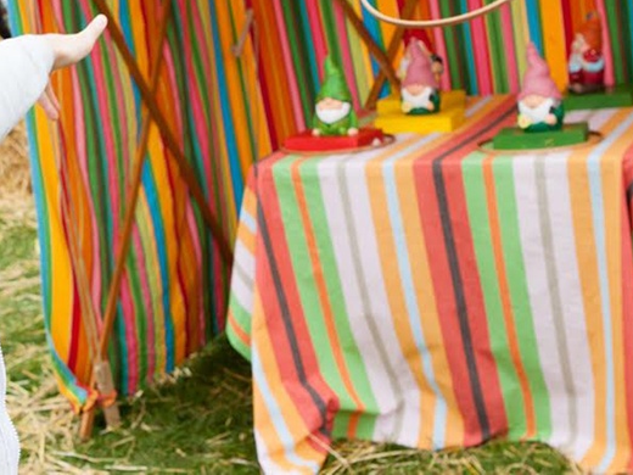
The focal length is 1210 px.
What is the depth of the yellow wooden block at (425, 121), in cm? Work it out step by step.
Opposite edges: (373, 124), (465, 118)
Physical span ≈ 23.7 cm
Apparent span = √((465 - 373)² + (124 - 118)²) = 92 px
Distance from the camera = focal length × physical span / apparent span = 1210 × 23.7 / 92 = 311.7 cm
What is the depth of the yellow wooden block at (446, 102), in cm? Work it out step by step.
Opposite edges: (376, 108), (466, 99)
Physical span ≈ 24.8 cm
Apparent span = √((466 - 376)² + (108 - 99)²) = 90 px
Distance from the camera = focal length × physical span / apparent span = 1210 × 24.8 / 90 = 333.4 cm
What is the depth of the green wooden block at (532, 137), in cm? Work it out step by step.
Opposite edges: (489, 142), (589, 134)
Physical span ≈ 22.6 cm
Apparent span = √((589 - 489)² + (142 - 134)²) = 100 px
Distance from the camera = focal length × physical span / apparent span = 1210 × 22.6 / 100 = 273.5 cm
